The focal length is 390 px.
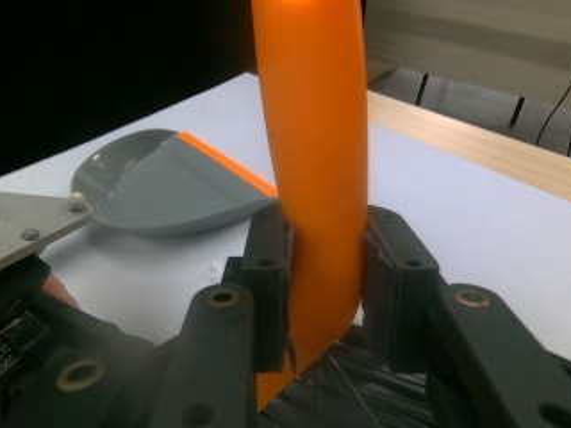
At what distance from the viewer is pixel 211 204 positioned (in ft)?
1.162

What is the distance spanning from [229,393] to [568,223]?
348 mm

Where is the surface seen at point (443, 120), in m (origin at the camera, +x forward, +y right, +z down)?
(0.478, 0.196, -0.116)

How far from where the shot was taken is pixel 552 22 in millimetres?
1110

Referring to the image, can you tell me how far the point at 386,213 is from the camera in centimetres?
10.6

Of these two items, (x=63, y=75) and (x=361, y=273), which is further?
(x=63, y=75)

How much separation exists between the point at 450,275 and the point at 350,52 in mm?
234

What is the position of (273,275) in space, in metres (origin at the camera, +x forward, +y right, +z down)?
(0.075, -0.002, 0.012)

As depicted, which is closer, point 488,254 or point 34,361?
point 34,361

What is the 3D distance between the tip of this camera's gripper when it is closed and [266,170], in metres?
0.287

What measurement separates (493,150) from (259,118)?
0.270 meters

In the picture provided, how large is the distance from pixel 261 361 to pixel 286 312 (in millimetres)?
11

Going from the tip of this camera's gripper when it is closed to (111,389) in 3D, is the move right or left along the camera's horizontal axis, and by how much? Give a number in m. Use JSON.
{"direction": "left", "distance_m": 0.034}

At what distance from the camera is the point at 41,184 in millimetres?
405

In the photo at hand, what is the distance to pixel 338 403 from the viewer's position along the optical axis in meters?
0.218

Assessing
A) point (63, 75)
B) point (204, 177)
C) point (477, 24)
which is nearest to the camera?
point (204, 177)

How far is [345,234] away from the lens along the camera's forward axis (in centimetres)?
9.4

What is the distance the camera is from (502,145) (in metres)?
0.430

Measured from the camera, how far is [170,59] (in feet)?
2.430

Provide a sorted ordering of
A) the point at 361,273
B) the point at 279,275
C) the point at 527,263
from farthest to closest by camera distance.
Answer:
the point at 527,263 > the point at 361,273 > the point at 279,275

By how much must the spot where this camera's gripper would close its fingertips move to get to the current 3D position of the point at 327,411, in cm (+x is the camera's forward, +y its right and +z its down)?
(10.4, 1.4, 10.2)

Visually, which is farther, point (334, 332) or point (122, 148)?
point (122, 148)

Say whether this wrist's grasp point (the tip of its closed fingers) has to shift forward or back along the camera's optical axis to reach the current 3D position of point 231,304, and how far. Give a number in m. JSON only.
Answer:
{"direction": "back", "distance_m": 0.044}

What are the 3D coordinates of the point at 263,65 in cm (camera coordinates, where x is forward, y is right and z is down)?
(8.7, -0.5, -3.4)

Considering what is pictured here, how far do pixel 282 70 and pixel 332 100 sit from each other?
1.3 cm

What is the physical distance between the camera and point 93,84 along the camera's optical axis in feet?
2.138
